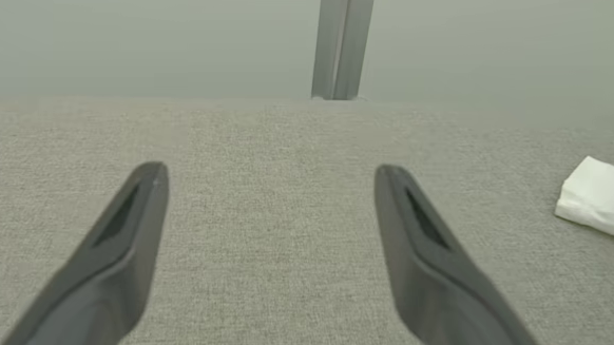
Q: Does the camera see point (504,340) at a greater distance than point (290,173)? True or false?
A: False.
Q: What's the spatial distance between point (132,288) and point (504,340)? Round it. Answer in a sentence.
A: That's roughly 2 in.
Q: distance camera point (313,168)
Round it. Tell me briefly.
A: Maybe 14 in.
